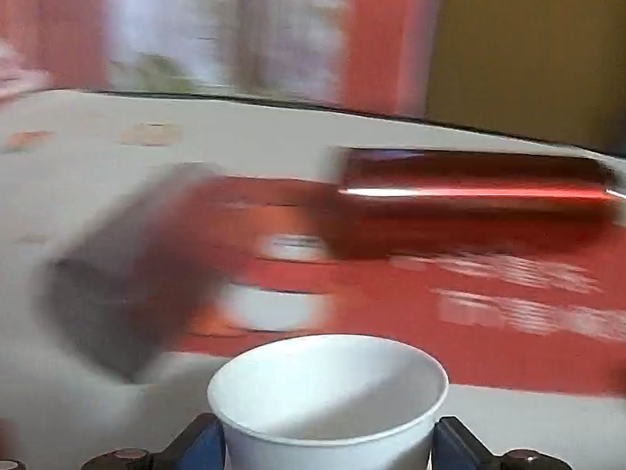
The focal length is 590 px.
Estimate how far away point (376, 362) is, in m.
0.17
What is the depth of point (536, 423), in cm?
25.6
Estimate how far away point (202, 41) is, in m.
0.69
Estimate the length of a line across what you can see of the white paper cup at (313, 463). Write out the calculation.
Physical span ≈ 4.8 cm
Endpoints: (231, 463), (427, 463)
Span in pixels = 427 - 231 = 196 px
